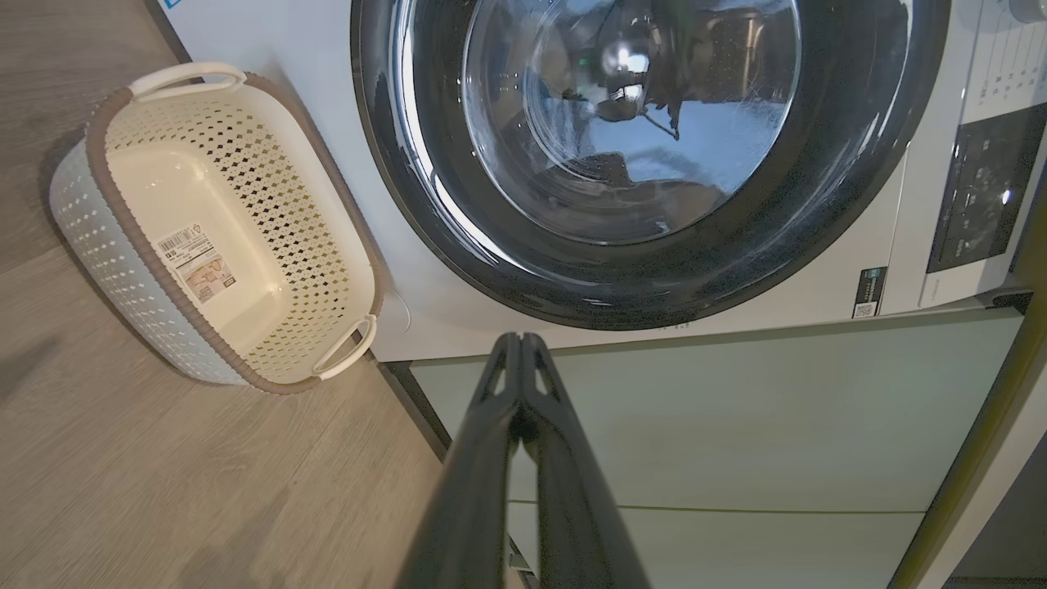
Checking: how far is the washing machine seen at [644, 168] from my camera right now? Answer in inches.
15.9 in
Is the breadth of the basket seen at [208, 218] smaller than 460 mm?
yep
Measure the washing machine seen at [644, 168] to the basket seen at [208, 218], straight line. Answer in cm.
49.4 cm
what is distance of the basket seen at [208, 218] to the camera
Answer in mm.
459 mm
